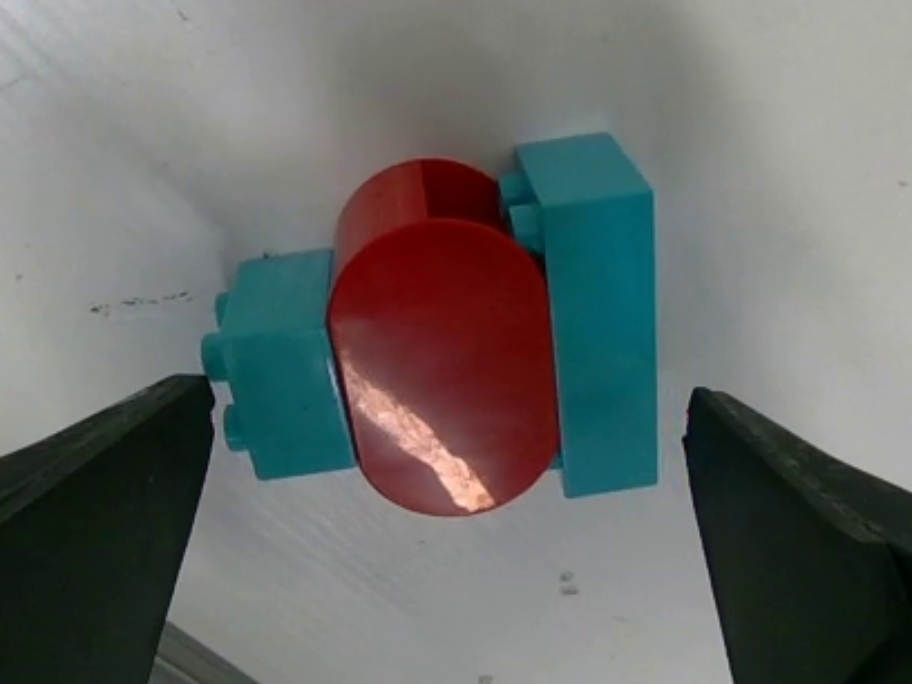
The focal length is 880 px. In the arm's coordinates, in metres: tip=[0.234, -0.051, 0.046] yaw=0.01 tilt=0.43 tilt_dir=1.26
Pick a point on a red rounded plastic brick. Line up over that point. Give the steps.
Red rounded plastic brick: pixel (445, 354)
Spot straight below the gripper: (438, 381)
Offset right in the picture ≈ 0.001 m
Offset up in the picture ≈ 0.005 m
Picture right, in the arm's axes = (cos(yaw), sin(yaw)) = (cos(0.01), sin(0.01)) = (1.000, 0.010)
Picture up, in the arm's axes = (-sin(yaw), cos(yaw)) = (-0.010, 1.000)
Move = offset right × picture right + offset up × picture up = 0.001 × (1.000, 0.010) + 0.005 × (-0.010, 1.000) = (0.001, 0.005) m
Target = tip + move = (0.234, -0.051) + (0.001, 0.005) = (0.235, -0.046) m
Length of the move = √(0.001² + 0.005²) = 0.005 m
Lined up before moving (within 0.02 m)? 0.005 < 0.02, so yes
